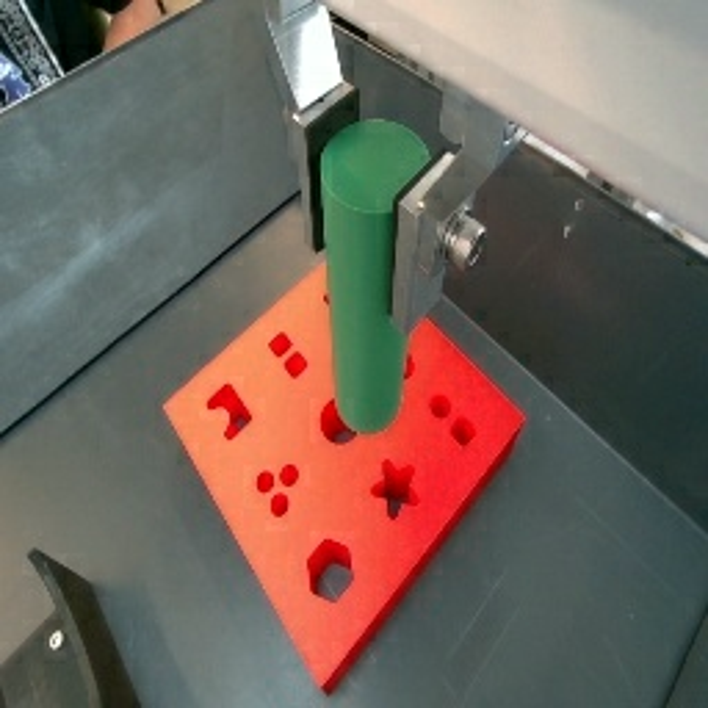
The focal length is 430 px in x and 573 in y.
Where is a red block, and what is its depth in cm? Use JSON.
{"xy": [316, 507], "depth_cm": 34.3}
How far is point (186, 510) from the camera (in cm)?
40.2
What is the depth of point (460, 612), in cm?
34.8
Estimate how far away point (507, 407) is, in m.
0.372
